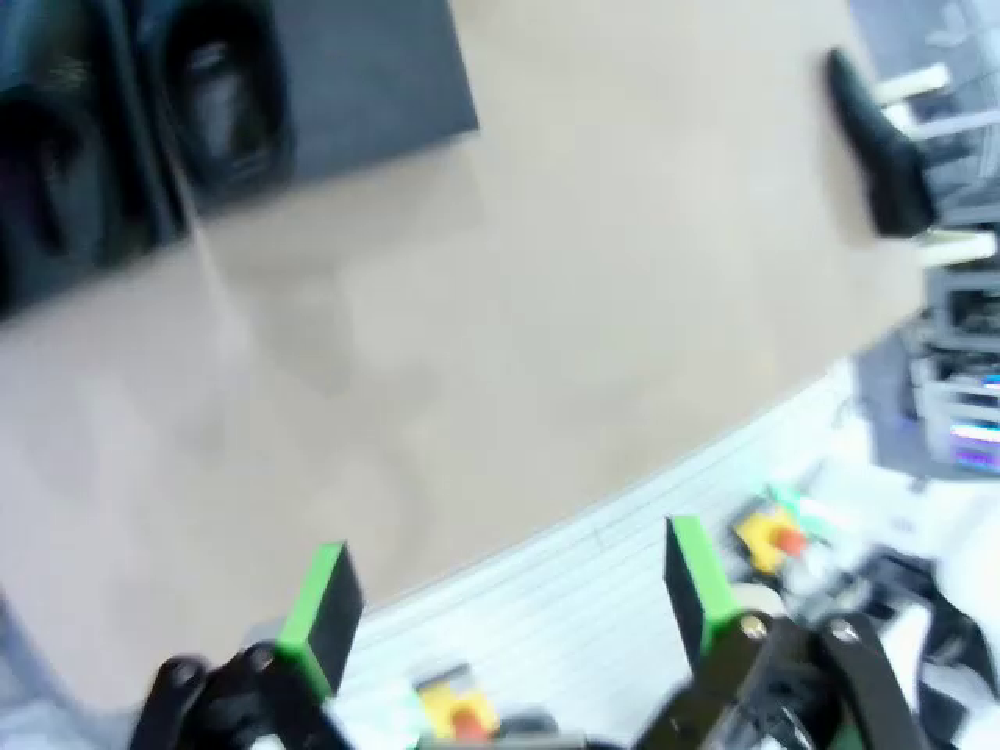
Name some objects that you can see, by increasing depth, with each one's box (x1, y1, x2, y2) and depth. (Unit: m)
black shoe: [138, 0, 292, 197]; 0.299 m
black shoe: [827, 50, 938, 238]; 0.572 m
yellow plastic part: [417, 678, 500, 739]; 0.592 m
yellow plastic part: [736, 508, 798, 575]; 0.725 m

